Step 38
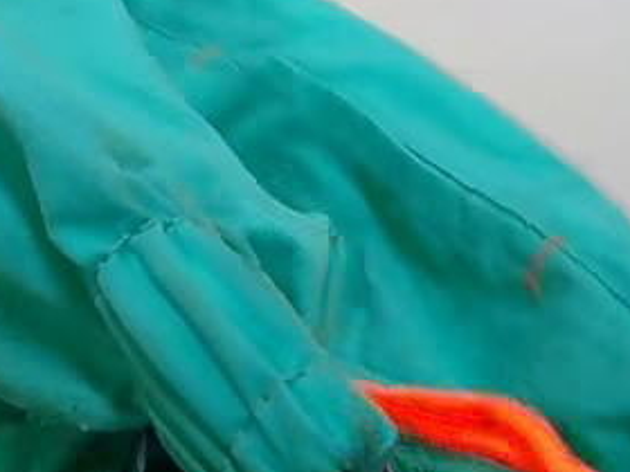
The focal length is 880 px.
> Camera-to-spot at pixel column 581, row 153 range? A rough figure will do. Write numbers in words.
Eight inches
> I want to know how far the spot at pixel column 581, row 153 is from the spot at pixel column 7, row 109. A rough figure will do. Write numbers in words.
Six inches
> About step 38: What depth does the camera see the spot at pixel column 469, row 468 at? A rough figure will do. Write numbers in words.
Five inches
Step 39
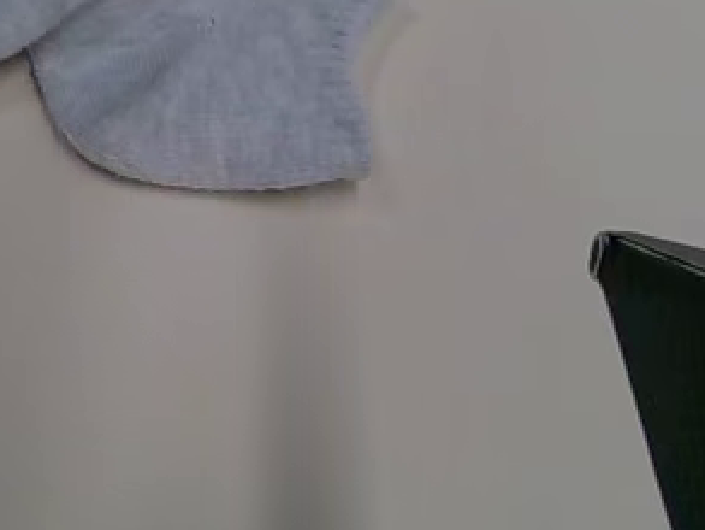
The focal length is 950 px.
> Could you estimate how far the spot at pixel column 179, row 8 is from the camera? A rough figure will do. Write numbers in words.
Nine inches
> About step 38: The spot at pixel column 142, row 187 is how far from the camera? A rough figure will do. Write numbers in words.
Three inches
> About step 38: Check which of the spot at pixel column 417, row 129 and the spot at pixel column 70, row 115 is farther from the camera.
The spot at pixel column 417, row 129
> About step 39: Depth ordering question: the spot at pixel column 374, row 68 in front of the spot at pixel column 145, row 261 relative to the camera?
No
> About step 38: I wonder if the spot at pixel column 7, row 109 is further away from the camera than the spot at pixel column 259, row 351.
Yes
